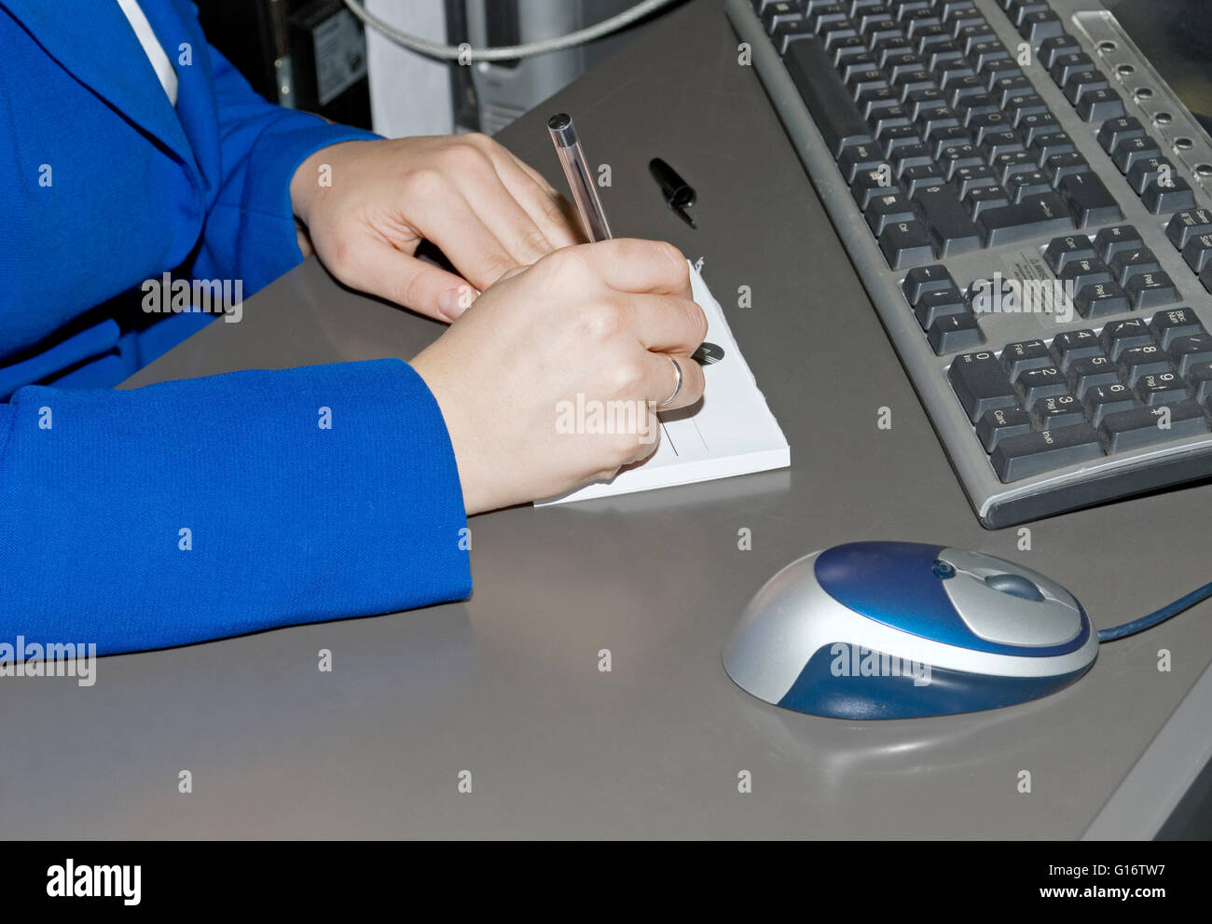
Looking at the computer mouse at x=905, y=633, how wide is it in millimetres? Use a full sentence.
For the computer mouse at x=905, y=633, the width is 57mm.
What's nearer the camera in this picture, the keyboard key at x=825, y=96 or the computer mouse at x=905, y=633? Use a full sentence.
Looking at the keyboard key at x=825, y=96 and the computer mouse at x=905, y=633, the camera sits closer to the computer mouse.
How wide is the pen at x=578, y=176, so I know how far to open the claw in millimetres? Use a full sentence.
From the image, the width of the pen at x=578, y=176 is estimated at 8mm.
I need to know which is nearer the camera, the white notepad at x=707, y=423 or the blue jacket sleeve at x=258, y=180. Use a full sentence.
Comparing how far the white notepad at x=707, y=423 and the blue jacket sleeve at x=258, y=180 are from the camera, the nearer is the white notepad.
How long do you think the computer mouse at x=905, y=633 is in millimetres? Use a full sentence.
The maximum extent of the computer mouse at x=905, y=633 is roughly 118mm.
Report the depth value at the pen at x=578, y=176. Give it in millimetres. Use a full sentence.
The z-distance from the camera to the pen at x=578, y=176 is 689mm.
